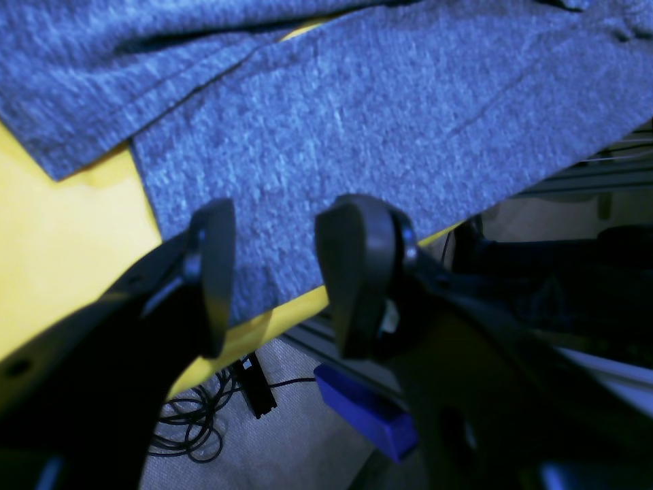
From this vantage point, how far off is the point at <61, 337> (mm)? Roughly is fine. Answer in JSON.

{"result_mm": 61}

how far is the point at <127, 150> from the point at <296, 466> in real life
Measure in mm. Roughly is fine. Answer in JSON.

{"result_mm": 1329}

How much extra depth does the point at <250, 68> have over the point at <111, 52> (mm)? Roughly is fine. Answer in JSON.

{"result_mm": 29}

Tell me which of the point at <296, 466> and the point at <214, 160> is more distant from the lens. Answer in JSON.

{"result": "point at <296, 466>"}

What distance is there between the point at <111, 52> and the point at <61, 337> (mm)? Roughly is fine. Answer in JSON.

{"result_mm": 116}

Determine the distance from the point at <250, 68> to the point at <214, 160>. Measure in mm. Roughly is fine. Answer in JSON.

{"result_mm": 44}

Work out how far the point at <149, 24> is from the camera's viewpoint. Measure in mm. Roughly is fine. Answer in JSON.

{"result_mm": 135}

